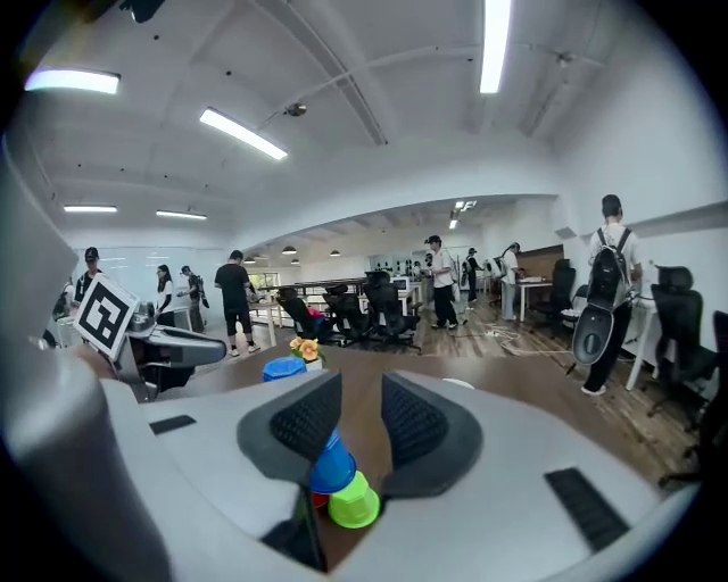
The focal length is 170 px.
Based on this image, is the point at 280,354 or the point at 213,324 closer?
the point at 280,354

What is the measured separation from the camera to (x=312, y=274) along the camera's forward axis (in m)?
5.266

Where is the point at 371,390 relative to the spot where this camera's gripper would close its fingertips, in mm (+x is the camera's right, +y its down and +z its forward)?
(25, 241, 340)

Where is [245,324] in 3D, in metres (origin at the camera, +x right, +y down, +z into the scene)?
(-1.999, 0.614, 2.482)

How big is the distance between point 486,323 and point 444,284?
1.141 metres

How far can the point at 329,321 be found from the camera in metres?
2.355

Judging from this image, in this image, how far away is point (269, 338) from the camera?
9.947ft

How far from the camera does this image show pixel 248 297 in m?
2.585

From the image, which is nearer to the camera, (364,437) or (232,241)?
(364,437)

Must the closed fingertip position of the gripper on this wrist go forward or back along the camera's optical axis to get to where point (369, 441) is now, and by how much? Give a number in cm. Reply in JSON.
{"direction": "forward", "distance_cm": 16.7}

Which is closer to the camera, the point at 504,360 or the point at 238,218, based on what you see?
the point at 504,360

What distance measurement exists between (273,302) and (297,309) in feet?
3.057

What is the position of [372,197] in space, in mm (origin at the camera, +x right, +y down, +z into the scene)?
(120, -1495, 2632)

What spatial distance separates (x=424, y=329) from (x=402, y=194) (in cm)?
231.4

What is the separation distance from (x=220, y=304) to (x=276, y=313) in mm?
1975

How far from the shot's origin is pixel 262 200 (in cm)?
362.8

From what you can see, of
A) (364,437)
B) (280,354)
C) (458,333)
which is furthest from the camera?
(458,333)

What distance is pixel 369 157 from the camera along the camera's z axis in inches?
100.81

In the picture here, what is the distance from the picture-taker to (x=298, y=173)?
3119mm

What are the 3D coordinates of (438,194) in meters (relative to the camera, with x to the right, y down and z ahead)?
(1.074, -1.363, 2.224)

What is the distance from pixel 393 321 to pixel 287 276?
4.438 metres

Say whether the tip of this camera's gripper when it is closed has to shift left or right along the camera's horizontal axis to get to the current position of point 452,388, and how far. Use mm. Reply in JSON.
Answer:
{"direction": "right", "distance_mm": 51}

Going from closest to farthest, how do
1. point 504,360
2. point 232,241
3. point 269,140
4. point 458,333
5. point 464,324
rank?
point 504,360 → point 269,140 → point 458,333 → point 464,324 → point 232,241

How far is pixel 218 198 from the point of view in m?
3.343

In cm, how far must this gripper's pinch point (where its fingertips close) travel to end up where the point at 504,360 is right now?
64.4

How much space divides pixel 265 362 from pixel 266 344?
8.332 feet

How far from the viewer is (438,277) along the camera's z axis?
2.881m
